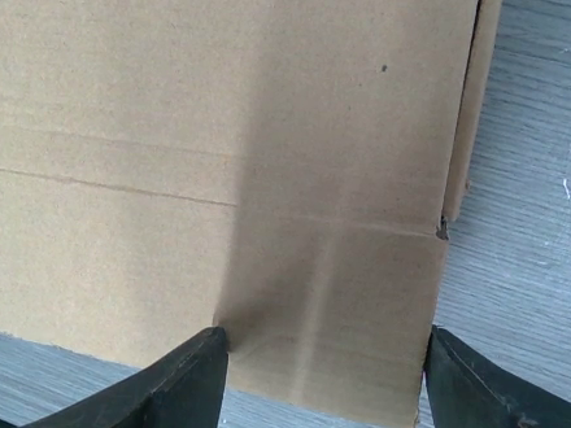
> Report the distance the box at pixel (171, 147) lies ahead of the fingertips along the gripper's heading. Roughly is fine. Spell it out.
thirty millimetres
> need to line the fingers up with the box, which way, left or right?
left
